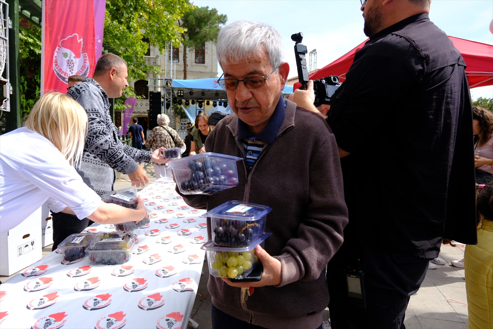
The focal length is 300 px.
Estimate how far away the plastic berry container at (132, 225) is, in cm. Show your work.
Edge pixels: (115, 229), (149, 221)
Actual span ≈ 25.7 cm
Apparent span = √((149 − 115)² + (229 − 221)²) = 35 px
Depth = focal length × actual span / apparent span = 300 × 25.7 / 35 = 220.3 cm
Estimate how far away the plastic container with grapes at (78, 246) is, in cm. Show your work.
Edge pixels: (61, 253), (95, 233)
Actual span ≈ 24.7 cm
Apparent span = √((95 − 61)² + (253 − 233)²) = 39 px
Depth = focal length × actual span / apparent span = 300 × 24.7 / 39 = 190.0 cm
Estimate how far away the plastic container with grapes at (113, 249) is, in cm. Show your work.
Edge pixels: (86, 248), (133, 248)
Actual span ≈ 28.6 cm
Apparent span = 133 − 86 = 47 px
Depth = focal length × actual span / apparent span = 300 × 28.6 / 47 = 182.6 cm
